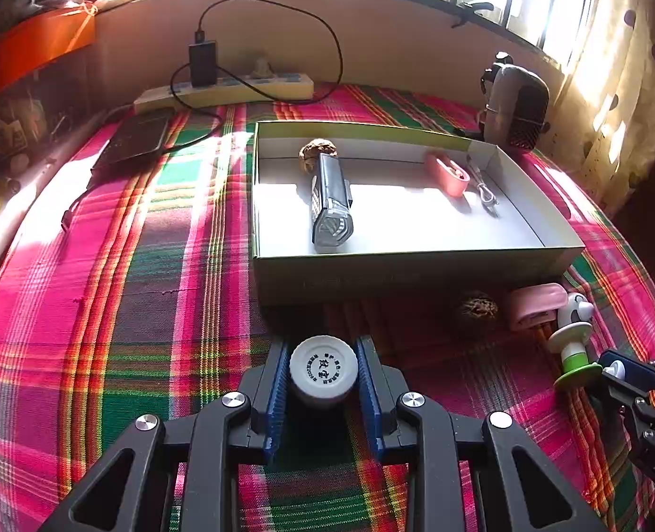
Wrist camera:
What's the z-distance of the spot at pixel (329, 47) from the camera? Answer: 407 millimeters
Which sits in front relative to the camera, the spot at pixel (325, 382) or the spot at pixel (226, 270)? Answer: the spot at pixel (325, 382)
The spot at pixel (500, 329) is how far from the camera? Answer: 149 millimeters
